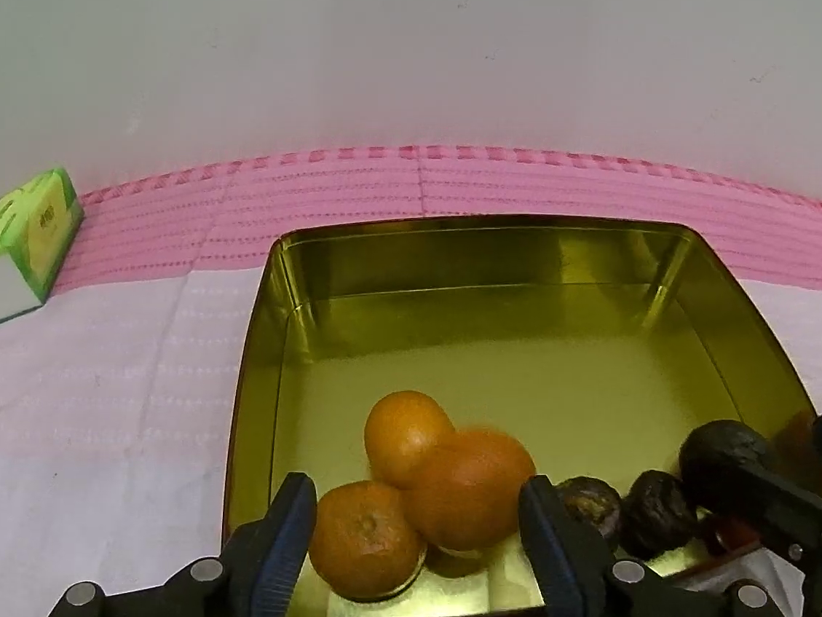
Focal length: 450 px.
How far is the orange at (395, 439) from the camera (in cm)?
17.1
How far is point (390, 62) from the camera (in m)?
0.301
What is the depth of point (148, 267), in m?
0.274
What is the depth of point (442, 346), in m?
0.224
